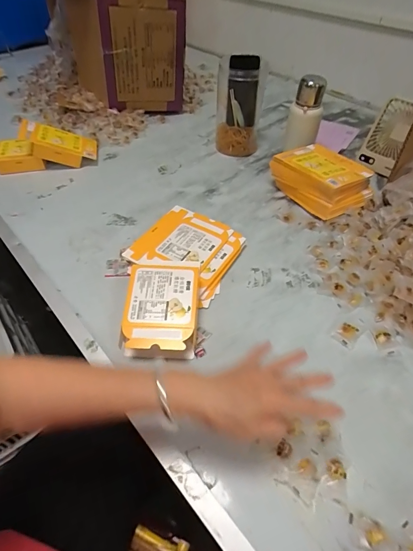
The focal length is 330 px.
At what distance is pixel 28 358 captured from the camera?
314 millimetres

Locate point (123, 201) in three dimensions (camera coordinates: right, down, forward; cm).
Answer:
(-18.5, -16.5, 73.0)

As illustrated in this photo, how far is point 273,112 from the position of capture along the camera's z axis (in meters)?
1.054

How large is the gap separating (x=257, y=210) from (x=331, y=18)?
0.918 meters

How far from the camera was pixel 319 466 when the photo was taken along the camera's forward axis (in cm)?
38.0

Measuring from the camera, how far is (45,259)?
604 millimetres

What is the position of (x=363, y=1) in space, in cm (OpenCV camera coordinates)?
(53.8, -93.7, 112.8)

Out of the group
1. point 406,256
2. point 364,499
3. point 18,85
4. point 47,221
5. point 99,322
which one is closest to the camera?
point 364,499

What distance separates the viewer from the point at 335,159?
726mm

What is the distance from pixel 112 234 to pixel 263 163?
1.423 feet

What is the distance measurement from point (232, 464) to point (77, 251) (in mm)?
450

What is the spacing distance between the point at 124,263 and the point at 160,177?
0.294 meters

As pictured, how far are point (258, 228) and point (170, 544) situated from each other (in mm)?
543

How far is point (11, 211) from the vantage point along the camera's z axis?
696mm

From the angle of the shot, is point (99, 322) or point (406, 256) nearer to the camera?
point (99, 322)

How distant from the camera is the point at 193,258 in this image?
1.902ft

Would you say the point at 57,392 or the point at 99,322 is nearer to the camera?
the point at 57,392

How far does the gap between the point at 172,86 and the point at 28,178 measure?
1.622 feet

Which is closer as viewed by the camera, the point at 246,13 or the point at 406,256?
the point at 406,256

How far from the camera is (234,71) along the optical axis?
0.758 metres

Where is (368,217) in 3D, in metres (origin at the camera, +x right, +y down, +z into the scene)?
(0.321, -0.113, 0.650)

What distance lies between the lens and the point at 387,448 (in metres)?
0.402

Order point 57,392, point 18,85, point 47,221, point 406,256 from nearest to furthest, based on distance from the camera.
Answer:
1. point 57,392
2. point 406,256
3. point 47,221
4. point 18,85
